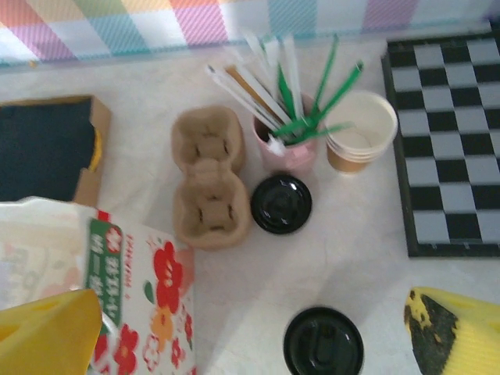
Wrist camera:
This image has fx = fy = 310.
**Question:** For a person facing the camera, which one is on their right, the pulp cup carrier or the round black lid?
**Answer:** the pulp cup carrier

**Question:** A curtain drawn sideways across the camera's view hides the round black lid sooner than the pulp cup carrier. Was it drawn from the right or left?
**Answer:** right

